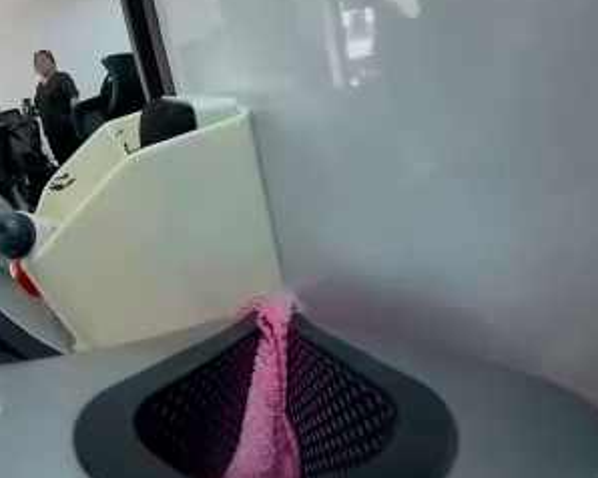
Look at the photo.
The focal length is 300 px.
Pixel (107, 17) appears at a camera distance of 2.4 meters.
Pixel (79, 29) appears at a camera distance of 2.3 meters.
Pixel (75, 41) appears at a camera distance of 2.4 meters.
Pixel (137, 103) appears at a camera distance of 0.7 meters.
